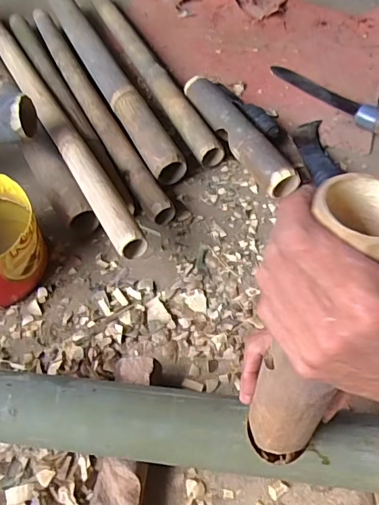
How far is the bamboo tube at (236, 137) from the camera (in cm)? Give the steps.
Opposite edges: (190, 78), (291, 193)
Real span ~ 24.7 cm
Span in the image = sqrt((291 - 190)**2 + (193 - 78)**2) = 153 px
Focal length ~ 450 px
Depth = focal length * real span / span in the image = 450 * 24.7 / 153 = 72.6 cm
